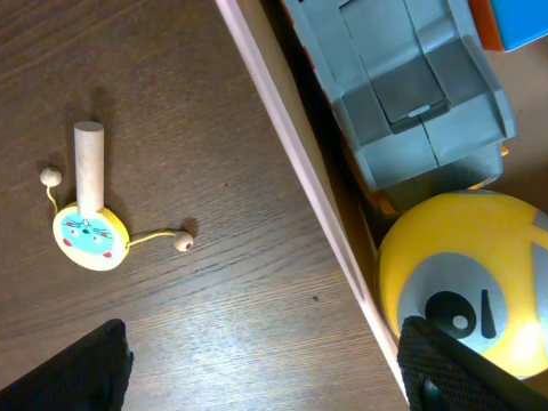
Is the gripper to the left of the small rattle toy at (x=90, y=232) in the image? Format: JSON
Answer: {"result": false}
i need the depth for the small rattle toy at (x=90, y=232)
[millimetres] Format: JSON
Answer: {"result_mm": 237}
